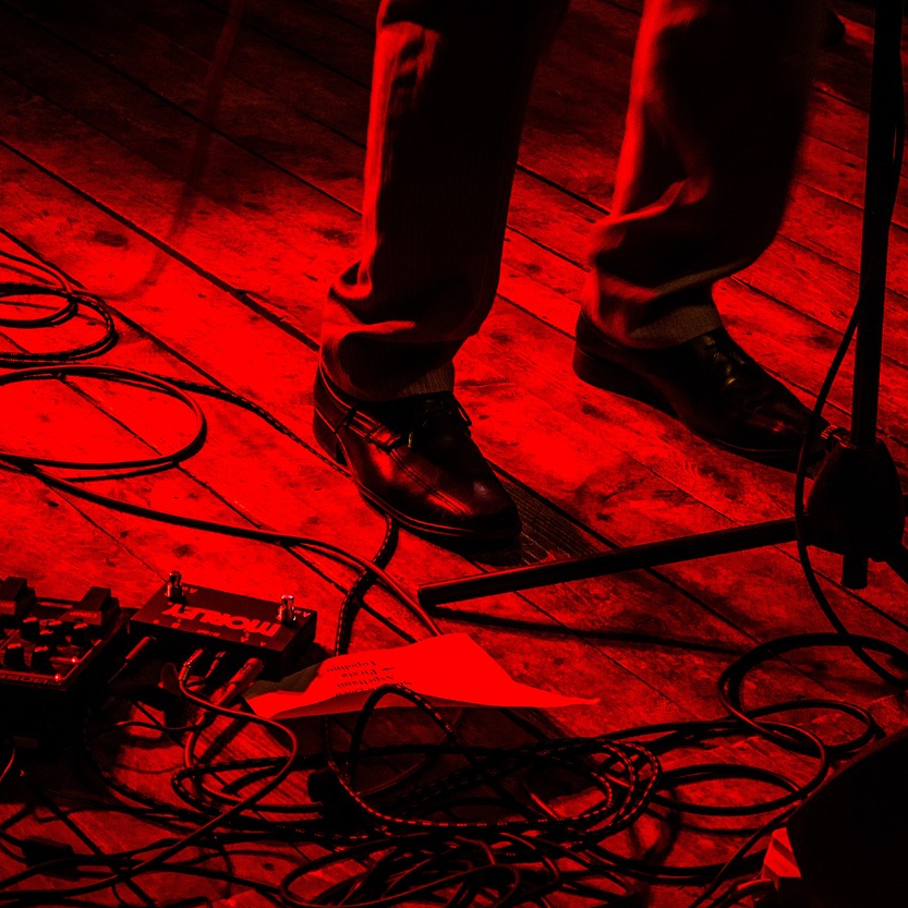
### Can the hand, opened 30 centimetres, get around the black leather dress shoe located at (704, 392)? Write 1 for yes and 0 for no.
1

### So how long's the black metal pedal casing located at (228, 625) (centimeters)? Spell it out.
Sixteen centimetres

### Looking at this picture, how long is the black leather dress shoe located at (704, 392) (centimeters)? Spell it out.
Twenty-eight centimetres

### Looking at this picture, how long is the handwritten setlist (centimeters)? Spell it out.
Thirty-one centimetres

